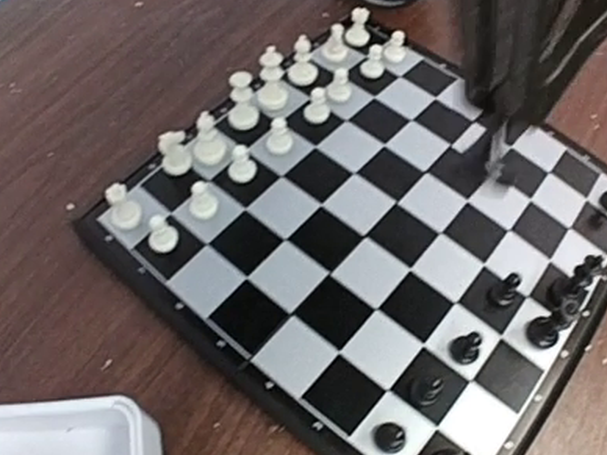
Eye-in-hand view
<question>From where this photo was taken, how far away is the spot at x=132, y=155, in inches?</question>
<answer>13.8 inches</answer>
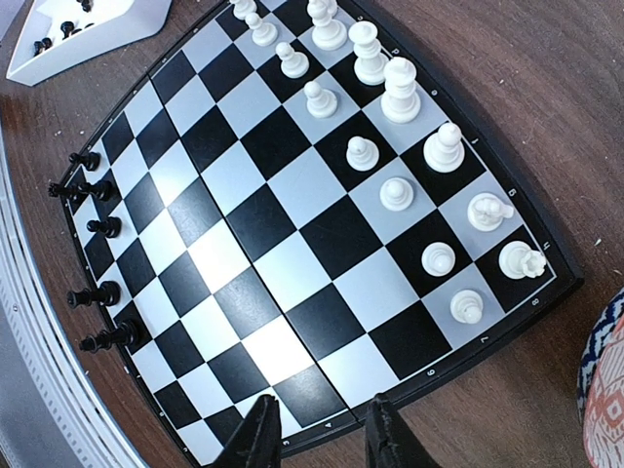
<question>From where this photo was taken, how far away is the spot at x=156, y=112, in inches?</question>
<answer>7.9 inches</answer>
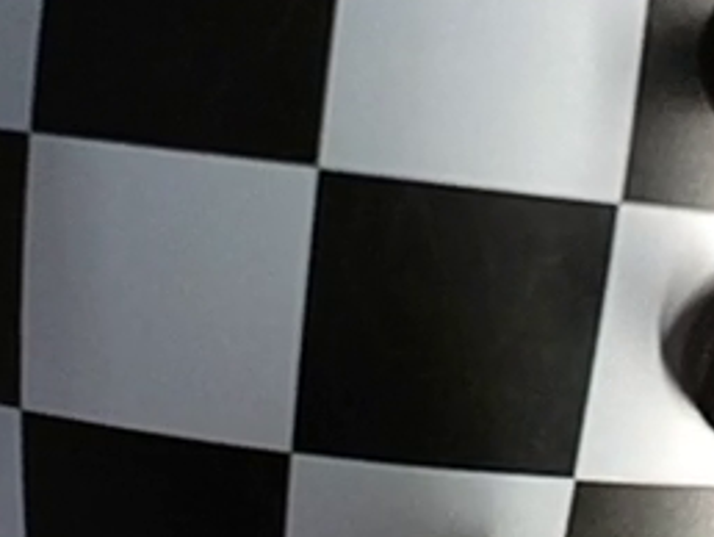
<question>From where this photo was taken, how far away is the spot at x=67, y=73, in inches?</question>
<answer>3.7 inches</answer>
